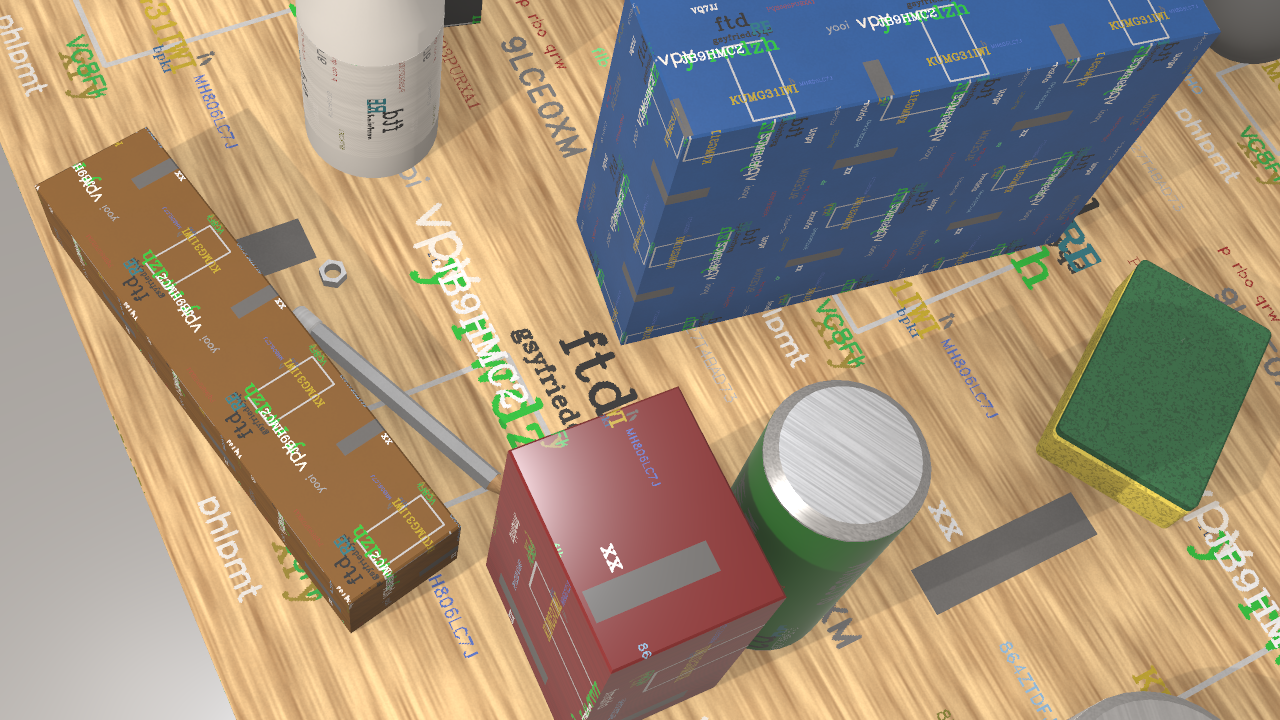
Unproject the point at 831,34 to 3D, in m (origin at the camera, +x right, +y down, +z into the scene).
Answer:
(0.064, -0.109, 0.513)

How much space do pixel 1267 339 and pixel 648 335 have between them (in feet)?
0.843

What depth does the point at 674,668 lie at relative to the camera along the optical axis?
1.597 feet

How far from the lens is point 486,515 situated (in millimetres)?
581

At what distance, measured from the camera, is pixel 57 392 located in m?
1.255

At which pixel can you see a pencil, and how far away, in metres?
[400,402], 0.586 metres

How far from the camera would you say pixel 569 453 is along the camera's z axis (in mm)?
472

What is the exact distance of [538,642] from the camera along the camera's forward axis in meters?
0.529

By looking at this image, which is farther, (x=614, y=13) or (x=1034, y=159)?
(x=614, y=13)

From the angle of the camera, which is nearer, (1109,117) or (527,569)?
(527,569)

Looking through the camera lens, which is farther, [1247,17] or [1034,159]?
[1247,17]

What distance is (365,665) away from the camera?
1.803 ft

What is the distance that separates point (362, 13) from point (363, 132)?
0.067 metres

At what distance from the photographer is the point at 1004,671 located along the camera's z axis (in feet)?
1.919

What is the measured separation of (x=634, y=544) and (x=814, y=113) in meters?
0.152

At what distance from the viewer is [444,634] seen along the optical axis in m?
0.559

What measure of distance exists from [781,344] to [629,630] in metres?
0.209

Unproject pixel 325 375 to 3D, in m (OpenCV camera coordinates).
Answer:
(-0.114, 0.006, 0.555)

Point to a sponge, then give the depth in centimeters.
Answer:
(1155, 395), 61.5 centimeters
